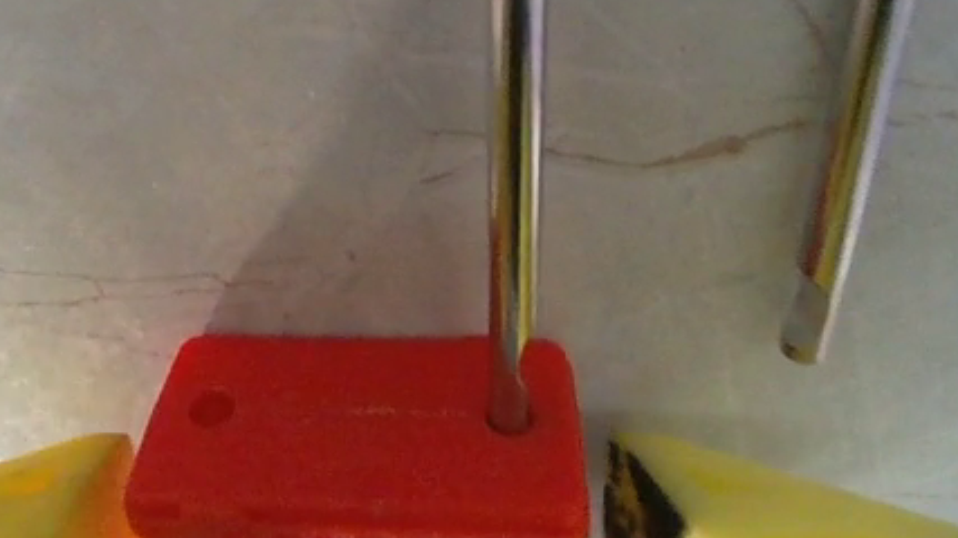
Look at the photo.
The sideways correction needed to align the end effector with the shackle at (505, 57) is 0.010 m right.
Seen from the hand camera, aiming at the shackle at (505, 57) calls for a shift up.
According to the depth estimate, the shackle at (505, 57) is 0.067 m from the camera.
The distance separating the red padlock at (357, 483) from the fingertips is 0.021 m.
